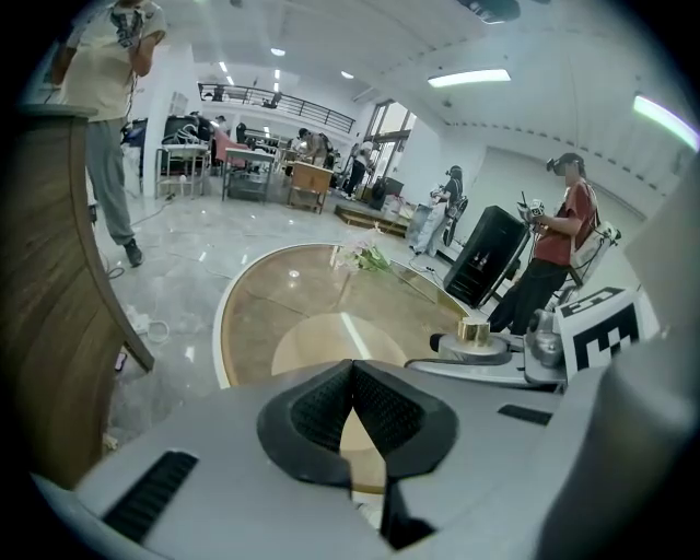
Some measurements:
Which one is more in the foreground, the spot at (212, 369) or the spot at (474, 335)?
the spot at (474, 335)
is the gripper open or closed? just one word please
closed
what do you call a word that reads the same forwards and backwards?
a palindrome
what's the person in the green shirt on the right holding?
the shirt on the person at the right is actually red, and they're holding some kind of handheld device.
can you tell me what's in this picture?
it's a fisheye view past a gripper's dark jaws at a round table with flowers on it, in a big bright room with several people and work desks in the background.
